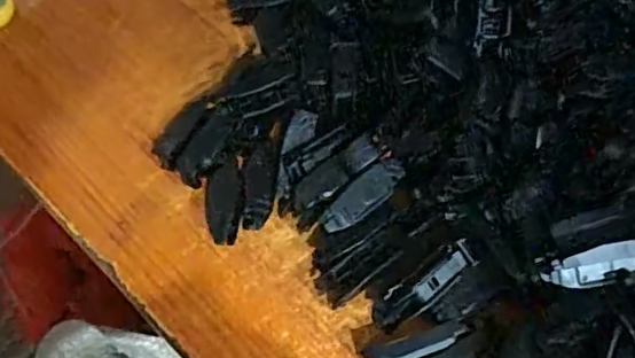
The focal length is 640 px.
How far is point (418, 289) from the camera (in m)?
0.303
